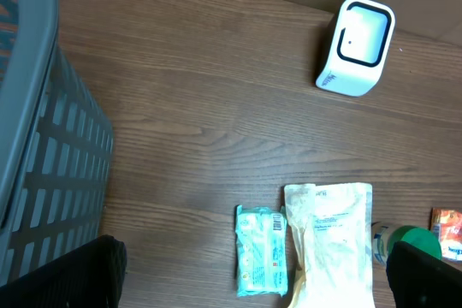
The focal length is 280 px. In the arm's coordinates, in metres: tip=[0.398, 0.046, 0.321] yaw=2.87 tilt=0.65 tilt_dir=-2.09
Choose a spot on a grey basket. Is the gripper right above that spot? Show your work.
Grey basket: at (46, 129)
Where the gripper would land: (212, 213)
Error right in the picture: about -0.121 m
Error up in the picture: about 0.063 m
Picture right, in the arm's axes = (cos(yaw), sin(yaw)) = (cos(2.87), sin(2.87)) = (-0.963, 0.268)
Picture up, in the arm's axes = (-sin(yaw), cos(yaw)) = (-0.268, -0.963)
Move = error right * picture right + error up * picture up = -0.121 * (-0.963, 0.268) + 0.063 * (-0.268, -0.963) = (0.100, -0.093) m
New position = tip + move = (0.398, 0.046) + (0.100, -0.093) = (0.498, -0.047) m
Distance to move = sqrt(0.100^2 + (-0.093)^2) = 0.137 m
Lined up (within 0.02 m)? 0.137 >= 0.02, so no
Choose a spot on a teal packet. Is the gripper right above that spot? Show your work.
Teal packet: at (262, 222)
Where the gripper would land: (212, 213)
Error right in the picture: about 0.071 m
Error up in the picture: about -0.012 m
Picture right, in the arm's axes = (cos(yaw), sin(yaw)) = (cos(2.87), sin(2.87)) = (-0.963, 0.268)
Picture up, in the arm's axes = (-sin(yaw), cos(yaw)) = (-0.268, -0.963)
Move = error right * picture right + error up * picture up = 0.071 * (-0.963, 0.268) + (-0.012) * (-0.268, -0.963) = (-0.065, 0.031) m
New position = tip + move = (0.398, 0.046) + (-0.065, 0.031) = (0.333, 0.077) m
Distance to move = sqrt((-0.065)^2 + 0.031^2) = 0.072 m
Lined up (within 0.02 m)? 0.072 >= 0.02, so no
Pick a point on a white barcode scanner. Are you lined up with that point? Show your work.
White barcode scanner: at (360, 28)
Where the gripper would land: (212, 213)
Error right in the picture: about 0.206 m
Error up in the picture: about 0.274 m
Picture right, in the arm's axes = (cos(yaw), sin(yaw)) = (cos(2.87), sin(2.87)) = (-0.963, 0.268)
Picture up, in the arm's axes = (-sin(yaw), cos(yaw)) = (-0.268, -0.963)
Move = error right * picture right + error up * picture up = 0.206 * (-0.963, 0.268) + 0.274 * (-0.268, -0.963) = (-0.272, -0.209) m
New position = tip + move = (0.398, 0.046) + (-0.272, -0.209) = (0.126, -0.163) m
Distance to move = sqrt((-0.272)^2 + (-0.209)^2) = 0.343 m
Lined up (within 0.02 m)? 0.343 >= 0.02, so no
